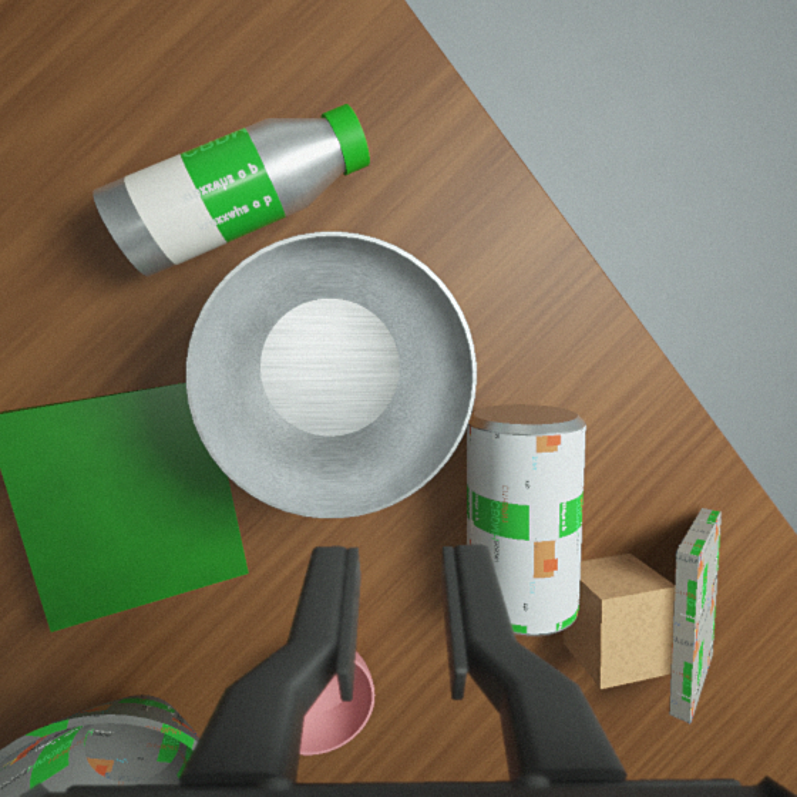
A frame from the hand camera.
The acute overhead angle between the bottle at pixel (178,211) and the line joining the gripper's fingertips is 24 degrees.
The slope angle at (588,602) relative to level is 90 degrees.
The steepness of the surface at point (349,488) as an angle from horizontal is 76 degrees.
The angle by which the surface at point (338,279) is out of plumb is 40 degrees.
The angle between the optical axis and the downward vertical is 14 degrees.
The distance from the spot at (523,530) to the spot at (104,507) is 228 mm.
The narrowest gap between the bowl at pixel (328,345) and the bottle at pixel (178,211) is 23 mm.
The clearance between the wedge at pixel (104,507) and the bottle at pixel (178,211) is 59 mm.
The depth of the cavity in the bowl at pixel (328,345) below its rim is 59 mm.
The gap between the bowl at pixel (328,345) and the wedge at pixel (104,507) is 26 mm.
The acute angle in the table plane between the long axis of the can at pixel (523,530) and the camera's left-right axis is 88 degrees.
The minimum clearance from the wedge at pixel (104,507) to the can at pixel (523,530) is 134 mm.
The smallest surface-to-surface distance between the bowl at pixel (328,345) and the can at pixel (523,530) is 19 mm.
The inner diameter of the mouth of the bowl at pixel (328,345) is 128 mm.
